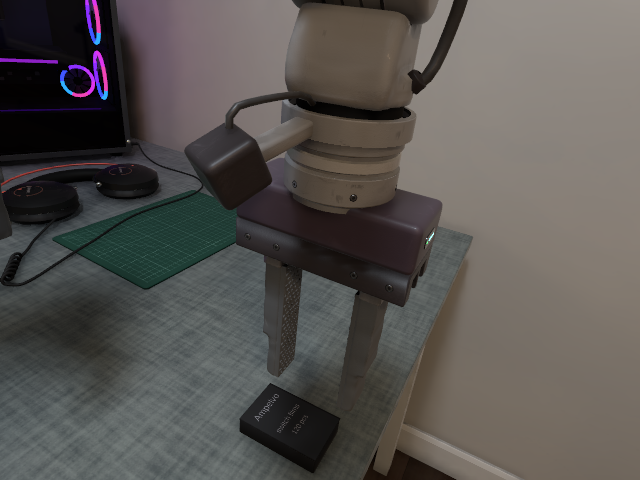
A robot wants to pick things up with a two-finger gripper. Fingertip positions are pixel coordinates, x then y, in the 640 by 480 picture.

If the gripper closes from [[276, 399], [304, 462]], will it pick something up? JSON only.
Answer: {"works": false, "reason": "too_narrow"}

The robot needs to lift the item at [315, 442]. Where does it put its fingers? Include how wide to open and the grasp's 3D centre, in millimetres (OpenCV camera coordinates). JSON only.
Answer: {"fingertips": [[253, 457], [317, 403]], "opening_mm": 85, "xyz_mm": [-30, 179, 398]}

